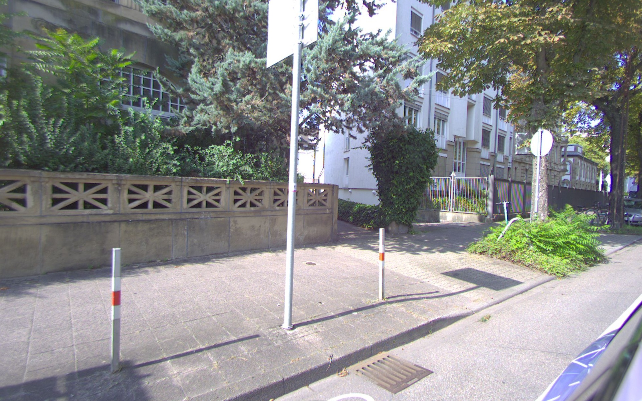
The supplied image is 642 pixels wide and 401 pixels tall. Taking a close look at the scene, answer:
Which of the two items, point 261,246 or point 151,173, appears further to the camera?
point 261,246

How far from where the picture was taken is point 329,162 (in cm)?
3241

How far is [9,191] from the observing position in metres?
4.33

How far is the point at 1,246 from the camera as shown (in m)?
4.25

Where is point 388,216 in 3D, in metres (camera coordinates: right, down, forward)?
(2.16, 0.59, 10.08)

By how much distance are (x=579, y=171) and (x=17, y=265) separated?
2716 inches

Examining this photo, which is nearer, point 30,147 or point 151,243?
point 30,147

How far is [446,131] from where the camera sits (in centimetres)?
2491

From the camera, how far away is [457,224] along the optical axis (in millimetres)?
13415

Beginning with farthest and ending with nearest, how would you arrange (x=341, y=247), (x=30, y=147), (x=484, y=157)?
(x=484, y=157) → (x=341, y=247) → (x=30, y=147)

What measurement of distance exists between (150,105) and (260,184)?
2.42m

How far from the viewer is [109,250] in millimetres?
5061

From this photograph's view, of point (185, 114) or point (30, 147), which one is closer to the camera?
point (30, 147)

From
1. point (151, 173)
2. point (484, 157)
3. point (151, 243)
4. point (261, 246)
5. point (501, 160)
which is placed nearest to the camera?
point (151, 243)

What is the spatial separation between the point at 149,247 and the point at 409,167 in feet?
23.0

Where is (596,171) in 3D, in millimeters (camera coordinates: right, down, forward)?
(55291, -4758, 65726)

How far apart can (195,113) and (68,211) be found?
2.92 meters

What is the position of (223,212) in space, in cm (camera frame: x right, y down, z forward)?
(-176, 28, 626)

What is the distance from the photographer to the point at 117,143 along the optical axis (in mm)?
5210

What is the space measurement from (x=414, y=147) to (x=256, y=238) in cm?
535

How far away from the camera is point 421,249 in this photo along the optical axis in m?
7.84

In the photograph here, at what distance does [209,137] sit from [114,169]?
3295mm

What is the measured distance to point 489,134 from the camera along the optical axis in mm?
29762
